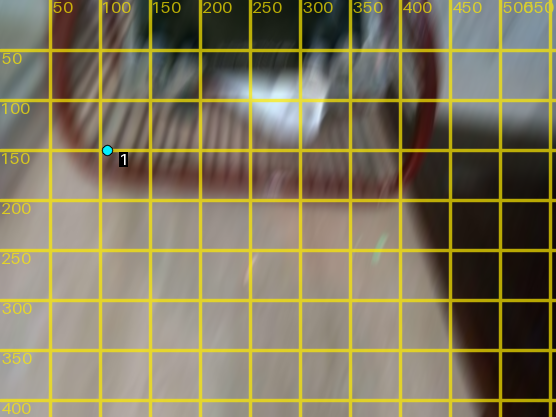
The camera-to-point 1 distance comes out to 0.354 m.
